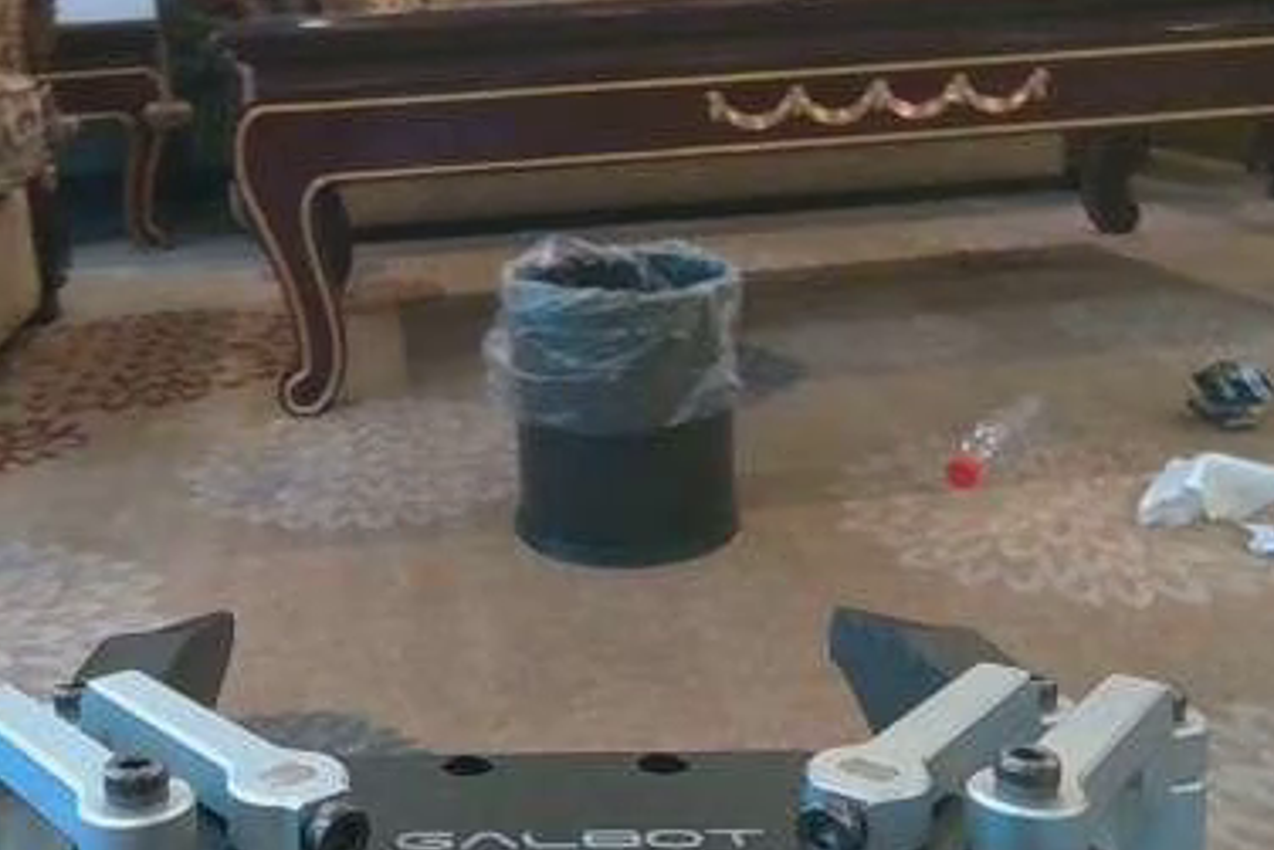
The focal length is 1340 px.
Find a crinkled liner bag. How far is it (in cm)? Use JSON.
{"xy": [614, 340], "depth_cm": 122.2}
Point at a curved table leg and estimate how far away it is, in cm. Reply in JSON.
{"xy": [1113, 160], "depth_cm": 255.2}
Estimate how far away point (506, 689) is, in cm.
107.0
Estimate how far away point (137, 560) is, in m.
1.36
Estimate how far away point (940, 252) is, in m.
2.53
